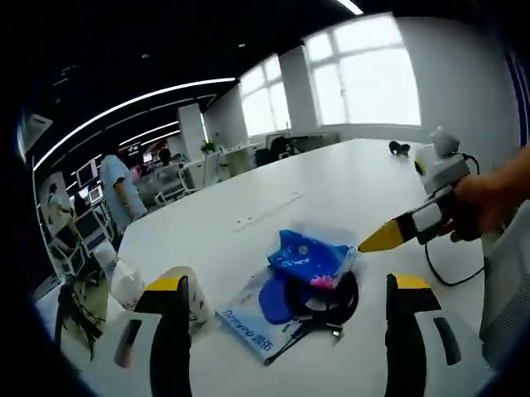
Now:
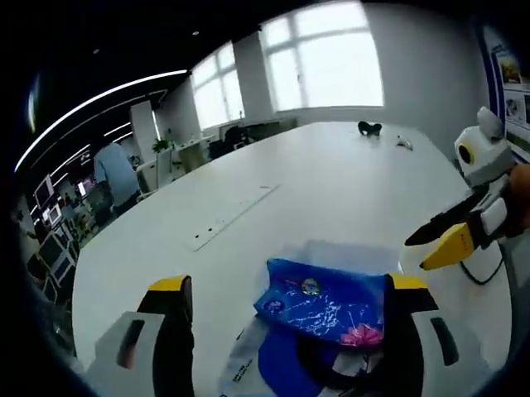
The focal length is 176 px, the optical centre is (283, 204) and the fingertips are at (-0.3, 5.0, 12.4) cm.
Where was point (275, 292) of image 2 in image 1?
[282, 252]
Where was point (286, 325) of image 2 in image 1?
[283, 270]
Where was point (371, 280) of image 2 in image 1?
[337, 249]
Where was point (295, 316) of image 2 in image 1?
[290, 265]
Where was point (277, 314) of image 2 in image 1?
[280, 264]
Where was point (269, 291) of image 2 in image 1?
[279, 251]
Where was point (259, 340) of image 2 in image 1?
[264, 279]
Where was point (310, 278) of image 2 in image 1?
[304, 245]
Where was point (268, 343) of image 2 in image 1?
[270, 282]
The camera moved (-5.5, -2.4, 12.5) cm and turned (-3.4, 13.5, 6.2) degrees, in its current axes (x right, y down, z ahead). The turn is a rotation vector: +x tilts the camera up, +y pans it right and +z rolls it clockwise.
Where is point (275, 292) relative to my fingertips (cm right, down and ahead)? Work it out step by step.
Match in image 1: (282, 252)
Lens distortion: too large to triangulate
Depth by eye ~ 17.0 cm
Right of the camera ~ -0.8 cm
Down from the camera ~ 9.3 cm
Offset = (right, down, depth) - fingertips = (-0.8, 9.3, 17.0) - (-0.3, 5.0, 12.4) = (-0.5, 4.3, 4.6) cm
Between the fingers? no
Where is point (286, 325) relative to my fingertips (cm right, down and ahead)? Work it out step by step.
Match in image 1: (283, 270)
Lens distortion: too large to triangulate
Depth by eye ~ 13.9 cm
Right of the camera ~ 0.3 cm
Down from the camera ~ 11.6 cm
Offset = (right, down, depth) - fingertips = (0.3, 11.6, 13.9) - (-0.3, 5.0, 12.4) = (0.6, 6.6, 1.5) cm
Between the fingers? no
